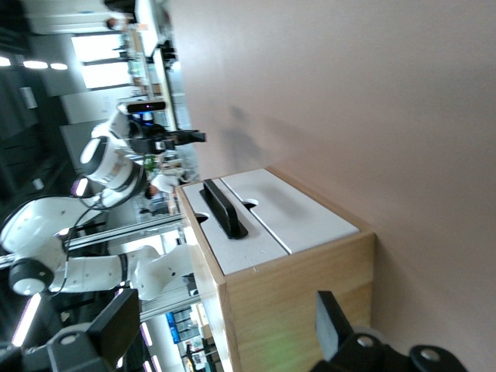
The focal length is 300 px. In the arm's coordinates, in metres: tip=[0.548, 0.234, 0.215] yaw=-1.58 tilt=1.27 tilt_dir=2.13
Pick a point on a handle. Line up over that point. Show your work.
Handle: pixel (222, 209)
Where the gripper would land: right of the image
Error right in the image ≈ -0.222 m
Error up in the image ≈ -0.140 m
Image right, in the arm's axes = (cos(yaw), sin(yaw)) = (cos(-1.58), sin(-1.58)) = (-0.009, -1.000)
Image up, in the arm's axes = (-sin(yaw), cos(yaw)) = (1.000, -0.009)
Move = error right × image right + error up × image up = -0.222 × (-0.009, -1.000) + (-0.140) × (1.000, -0.009) = (-0.138, 0.223) m
Goal = tip + move = (0.548, 0.234) + (-0.138, 0.223) = (0.410, 0.457) m
Distance to move = √((-0.138)² + 0.223²) = 0.262 m
Lined up before the move (within 0.02 m)? 0.262 ≥ 0.02, so no
